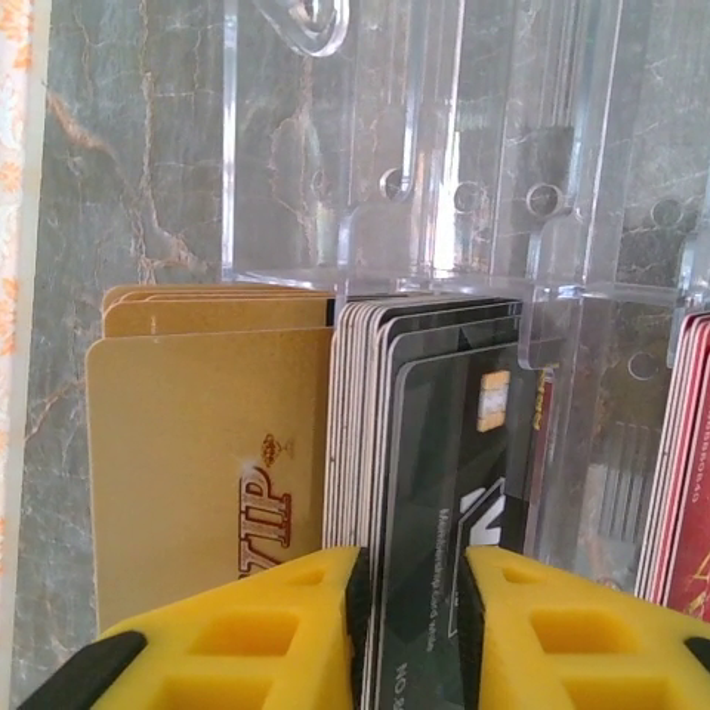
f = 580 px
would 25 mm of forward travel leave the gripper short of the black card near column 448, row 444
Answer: no
